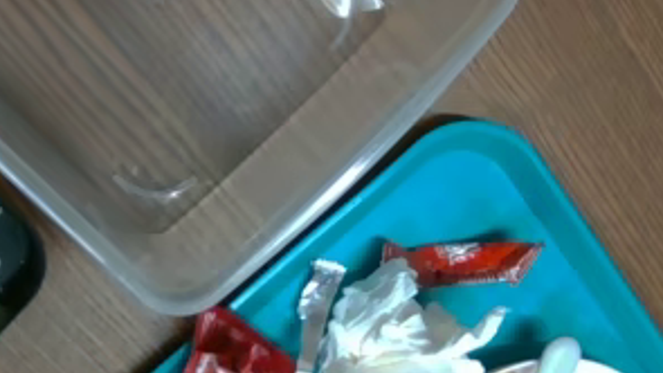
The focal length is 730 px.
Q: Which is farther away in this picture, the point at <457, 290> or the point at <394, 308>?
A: the point at <457, 290>
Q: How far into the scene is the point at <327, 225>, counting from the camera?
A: ~14 inches
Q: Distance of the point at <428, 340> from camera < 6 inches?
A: no
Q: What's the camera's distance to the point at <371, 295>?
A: ~13 inches
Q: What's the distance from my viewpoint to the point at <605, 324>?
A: ~16 inches
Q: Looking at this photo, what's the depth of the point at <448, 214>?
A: ~15 inches
